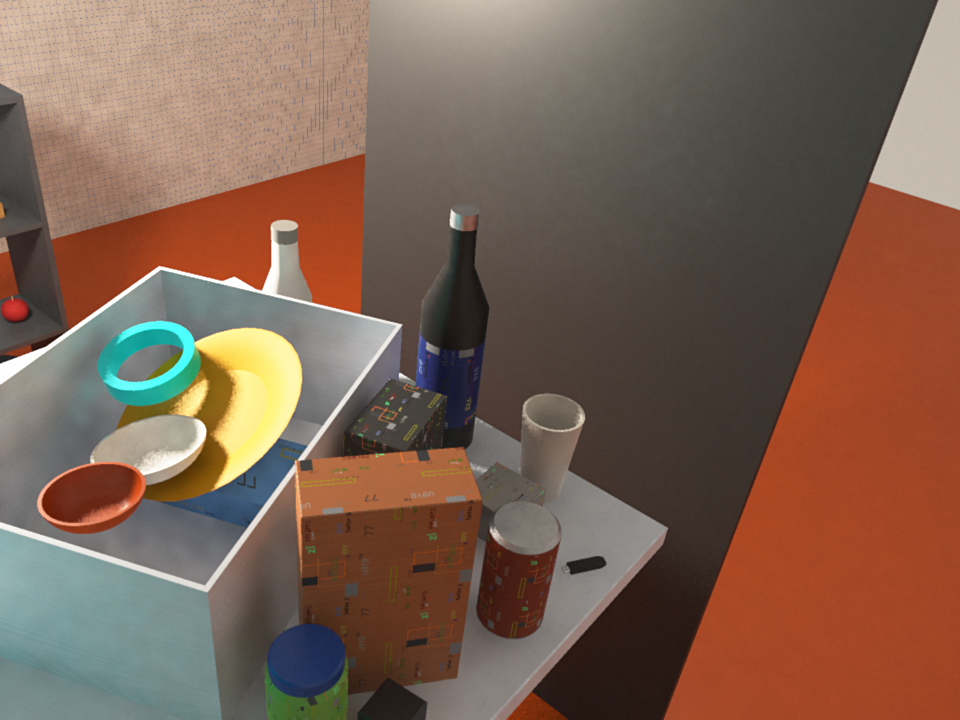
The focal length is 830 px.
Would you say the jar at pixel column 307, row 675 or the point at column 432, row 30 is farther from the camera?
The point at column 432, row 30.
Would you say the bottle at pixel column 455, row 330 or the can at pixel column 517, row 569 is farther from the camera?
The bottle.
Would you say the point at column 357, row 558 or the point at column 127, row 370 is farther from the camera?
The point at column 127, row 370.
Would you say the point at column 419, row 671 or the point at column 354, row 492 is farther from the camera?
The point at column 419, row 671.
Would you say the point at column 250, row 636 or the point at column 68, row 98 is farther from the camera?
The point at column 68, row 98.
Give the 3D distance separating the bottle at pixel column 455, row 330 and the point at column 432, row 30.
About 57.7 centimetres.
